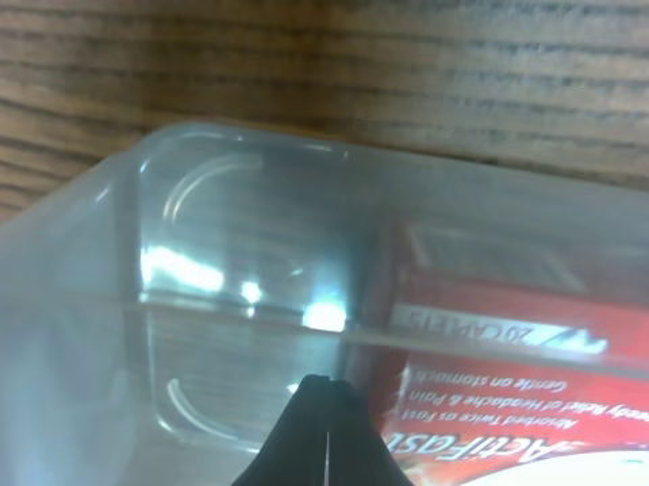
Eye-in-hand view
camera-to-pixel (42, 272) distance: 118 millimeters
pixel (54, 151) to pixel (172, 304) dist: 48 millimeters
viewer distance to pixel (567, 218): 100 millimeters
pixel (406, 23) or pixel (172, 304) in front: Pixel (406, 23)
